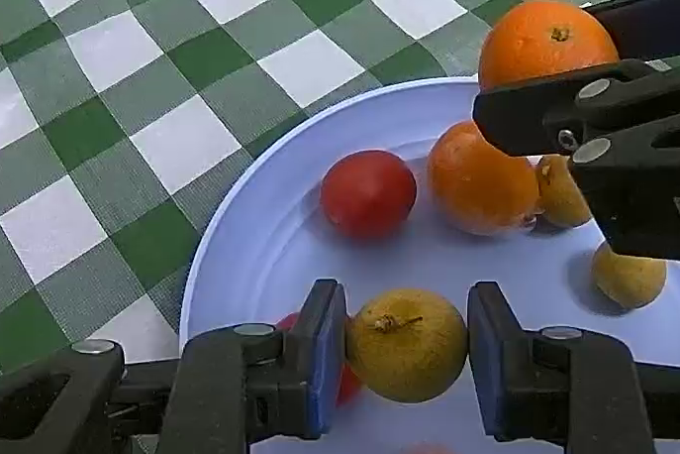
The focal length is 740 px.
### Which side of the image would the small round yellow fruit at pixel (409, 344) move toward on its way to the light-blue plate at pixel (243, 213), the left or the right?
left

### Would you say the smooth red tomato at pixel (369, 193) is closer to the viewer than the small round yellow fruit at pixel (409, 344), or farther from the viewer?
farther

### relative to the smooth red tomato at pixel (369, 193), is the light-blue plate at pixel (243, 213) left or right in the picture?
left

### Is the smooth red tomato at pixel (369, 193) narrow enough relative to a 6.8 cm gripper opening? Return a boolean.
true

